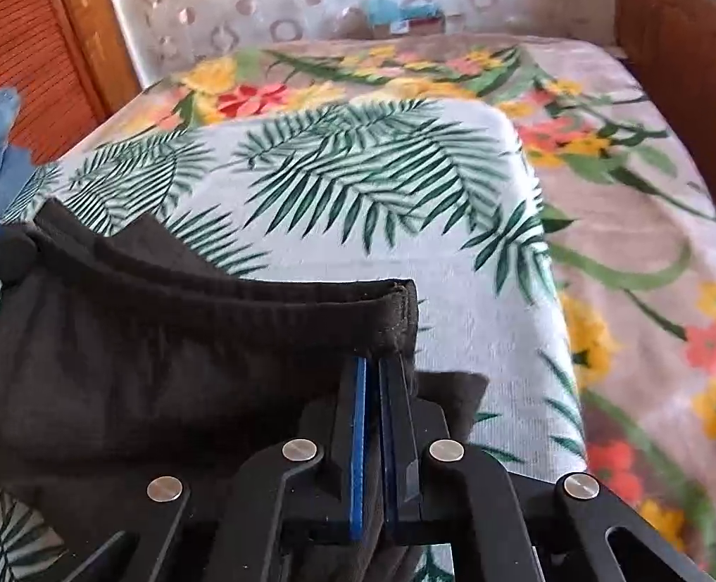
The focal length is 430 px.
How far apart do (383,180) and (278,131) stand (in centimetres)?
10.5

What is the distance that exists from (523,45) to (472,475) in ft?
4.168

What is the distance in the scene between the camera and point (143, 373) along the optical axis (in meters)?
0.151

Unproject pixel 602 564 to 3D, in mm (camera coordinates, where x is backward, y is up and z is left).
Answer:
(-48, -42, -36)

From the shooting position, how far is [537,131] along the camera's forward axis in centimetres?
70.4

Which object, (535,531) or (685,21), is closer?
(535,531)

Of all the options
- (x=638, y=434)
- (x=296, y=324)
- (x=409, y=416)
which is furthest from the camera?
(x=638, y=434)

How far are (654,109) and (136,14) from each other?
225.1 cm

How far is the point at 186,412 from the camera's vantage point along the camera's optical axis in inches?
5.70

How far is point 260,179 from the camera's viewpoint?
0.259m

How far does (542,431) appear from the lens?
0.134 meters

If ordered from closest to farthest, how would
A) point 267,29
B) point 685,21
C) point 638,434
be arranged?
1. point 638,434
2. point 685,21
3. point 267,29

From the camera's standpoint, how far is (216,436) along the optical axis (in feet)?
0.466

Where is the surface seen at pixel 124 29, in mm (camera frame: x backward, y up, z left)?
(-1741, 1325, 1236)

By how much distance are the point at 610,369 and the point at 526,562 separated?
0.428 meters

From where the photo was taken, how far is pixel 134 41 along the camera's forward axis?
179.9cm

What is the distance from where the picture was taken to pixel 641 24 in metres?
1.217

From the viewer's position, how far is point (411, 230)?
0.695ft

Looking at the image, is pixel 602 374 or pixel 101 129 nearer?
pixel 602 374

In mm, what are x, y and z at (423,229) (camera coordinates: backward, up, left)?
(-212, 30, -32)

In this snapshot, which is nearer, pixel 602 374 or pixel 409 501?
pixel 409 501

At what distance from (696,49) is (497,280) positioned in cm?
147.2

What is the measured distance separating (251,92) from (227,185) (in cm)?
91.5
